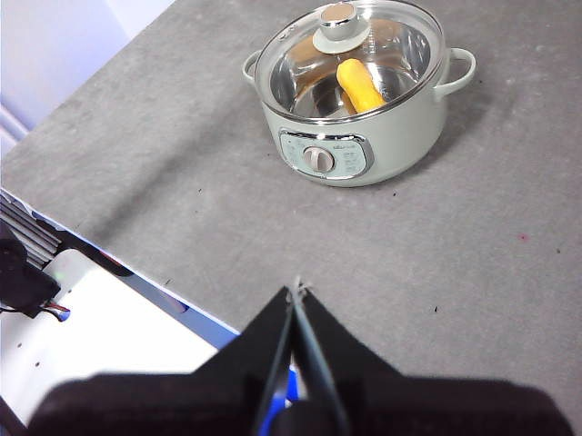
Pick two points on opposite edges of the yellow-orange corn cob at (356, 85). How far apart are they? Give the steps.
Real span ≈ 3.8 cm
Edges: (345, 92), (371, 78)
Apparent span = √((371 − 345)² + (92 − 78)²) = 30 px
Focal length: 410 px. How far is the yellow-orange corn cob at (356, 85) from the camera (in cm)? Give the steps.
Distance = focal length × real span ÷ apparent span = 410 × 3.8 ÷ 30 = 51.9 cm
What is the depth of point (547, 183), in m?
0.490
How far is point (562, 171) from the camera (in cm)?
49.4
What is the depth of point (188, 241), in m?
0.583
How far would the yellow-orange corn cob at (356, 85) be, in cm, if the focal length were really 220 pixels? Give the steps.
Distance = focal length × real span ÷ apparent span = 220 × 3.8 ÷ 30 = 27.9 cm
